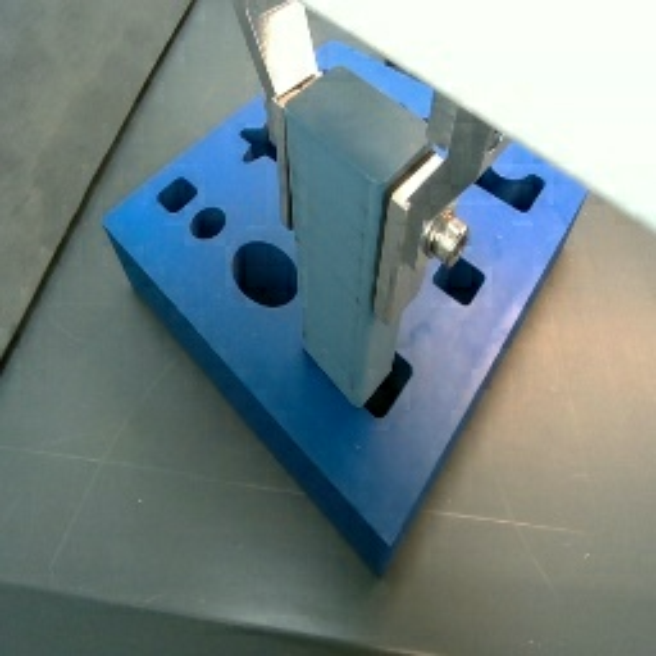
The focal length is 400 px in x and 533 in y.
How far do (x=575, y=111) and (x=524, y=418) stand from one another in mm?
202

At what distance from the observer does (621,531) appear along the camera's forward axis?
207mm

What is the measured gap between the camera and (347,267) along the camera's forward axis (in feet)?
0.45

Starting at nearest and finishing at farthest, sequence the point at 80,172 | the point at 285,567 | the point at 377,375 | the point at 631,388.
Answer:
the point at 377,375
the point at 285,567
the point at 631,388
the point at 80,172

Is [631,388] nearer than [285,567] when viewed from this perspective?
No

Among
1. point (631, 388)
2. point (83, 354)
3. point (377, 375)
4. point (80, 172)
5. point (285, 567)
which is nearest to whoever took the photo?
point (377, 375)

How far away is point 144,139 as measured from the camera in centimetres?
38.4

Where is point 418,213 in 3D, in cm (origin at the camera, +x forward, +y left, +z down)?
(11.2, -2.7, -2.4)

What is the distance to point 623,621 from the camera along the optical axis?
189mm

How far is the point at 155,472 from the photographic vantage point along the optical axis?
0.23 meters

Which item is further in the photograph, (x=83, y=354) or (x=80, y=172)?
(x=80, y=172)

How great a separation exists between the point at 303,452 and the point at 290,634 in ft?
0.23

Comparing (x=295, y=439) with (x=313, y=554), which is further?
(x=313, y=554)

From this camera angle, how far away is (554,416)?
0.24 meters

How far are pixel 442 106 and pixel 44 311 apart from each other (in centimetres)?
30.4

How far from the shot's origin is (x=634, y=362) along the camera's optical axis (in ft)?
0.83

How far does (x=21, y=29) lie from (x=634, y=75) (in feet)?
1.43

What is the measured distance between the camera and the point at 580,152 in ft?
0.22

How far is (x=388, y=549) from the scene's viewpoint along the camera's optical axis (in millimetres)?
164

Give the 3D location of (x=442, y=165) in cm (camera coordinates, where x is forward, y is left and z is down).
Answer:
(10.8, -3.3, -3.3)

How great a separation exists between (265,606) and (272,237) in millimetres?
152

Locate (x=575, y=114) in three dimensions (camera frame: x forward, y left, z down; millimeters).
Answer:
(64, -41, -26)

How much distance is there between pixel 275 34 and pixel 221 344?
0.395ft
